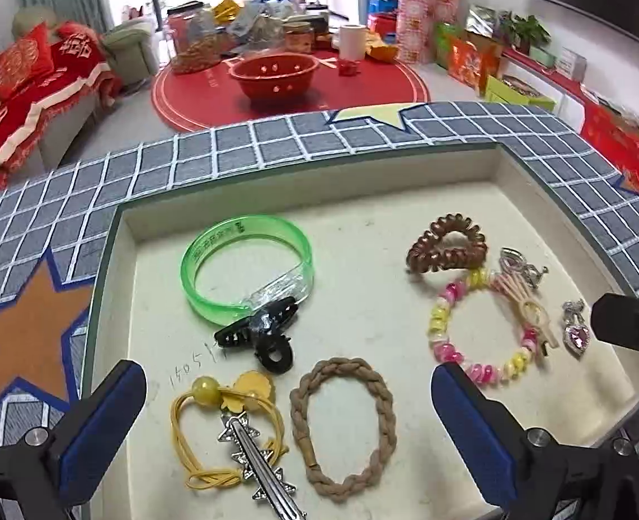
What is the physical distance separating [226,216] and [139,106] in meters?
2.13

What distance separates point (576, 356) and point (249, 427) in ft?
0.60

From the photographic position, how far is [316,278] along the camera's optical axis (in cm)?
19.5

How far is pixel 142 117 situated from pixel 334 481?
2076 mm

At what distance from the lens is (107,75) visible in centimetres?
157.6

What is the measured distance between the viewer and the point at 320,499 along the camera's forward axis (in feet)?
0.39

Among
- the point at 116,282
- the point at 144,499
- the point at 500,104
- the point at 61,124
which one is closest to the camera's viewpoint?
the point at 144,499

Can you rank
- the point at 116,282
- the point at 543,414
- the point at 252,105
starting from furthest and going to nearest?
the point at 252,105
the point at 116,282
the point at 543,414

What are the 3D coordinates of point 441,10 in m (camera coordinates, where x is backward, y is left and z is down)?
(-1.862, -0.901, -1.744)

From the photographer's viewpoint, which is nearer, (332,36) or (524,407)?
(524,407)

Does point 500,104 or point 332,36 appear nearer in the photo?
point 500,104

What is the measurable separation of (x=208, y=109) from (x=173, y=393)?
0.65 m

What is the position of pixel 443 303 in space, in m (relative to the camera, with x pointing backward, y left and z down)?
(-0.171, -0.065, 0.022)

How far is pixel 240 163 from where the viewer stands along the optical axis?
11.17 inches

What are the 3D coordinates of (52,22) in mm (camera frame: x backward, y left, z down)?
(-1463, 1862, -1746)

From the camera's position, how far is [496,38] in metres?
1.79

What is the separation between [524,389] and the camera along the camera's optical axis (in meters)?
0.15

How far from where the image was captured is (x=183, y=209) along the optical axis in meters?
0.21

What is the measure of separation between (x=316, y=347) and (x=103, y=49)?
7.667ft

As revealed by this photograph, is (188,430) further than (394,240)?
No

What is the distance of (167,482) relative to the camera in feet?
0.40

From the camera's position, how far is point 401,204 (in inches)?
9.36

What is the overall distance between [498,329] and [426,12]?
2523 mm
